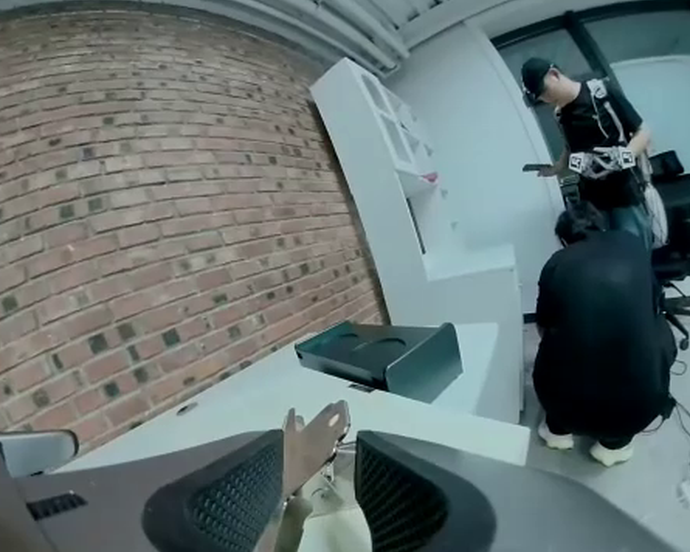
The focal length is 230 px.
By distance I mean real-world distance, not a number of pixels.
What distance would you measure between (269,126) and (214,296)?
79.1 cm

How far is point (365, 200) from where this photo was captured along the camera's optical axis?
1.133 m

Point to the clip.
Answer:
(290, 495)

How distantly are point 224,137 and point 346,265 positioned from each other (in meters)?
0.740

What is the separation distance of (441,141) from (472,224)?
0.752m

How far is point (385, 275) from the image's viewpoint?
1.158 metres

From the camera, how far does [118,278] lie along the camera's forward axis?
440 mm

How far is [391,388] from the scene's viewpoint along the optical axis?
0.741 feet

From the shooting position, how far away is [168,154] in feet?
1.958

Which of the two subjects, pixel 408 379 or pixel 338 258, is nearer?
pixel 408 379

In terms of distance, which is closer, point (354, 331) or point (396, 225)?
point (354, 331)

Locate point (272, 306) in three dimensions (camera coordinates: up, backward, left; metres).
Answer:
(-0.100, -0.771, 0.249)

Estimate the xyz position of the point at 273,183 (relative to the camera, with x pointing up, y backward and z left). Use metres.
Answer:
(0.371, -0.891, 0.273)

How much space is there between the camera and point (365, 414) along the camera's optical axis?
0.630 ft

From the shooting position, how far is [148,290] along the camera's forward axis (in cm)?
49.1

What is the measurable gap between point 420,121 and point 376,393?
2.267 m

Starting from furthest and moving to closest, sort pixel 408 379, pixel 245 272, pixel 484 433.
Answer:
pixel 245 272, pixel 408 379, pixel 484 433

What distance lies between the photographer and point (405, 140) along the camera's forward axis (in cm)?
119.9
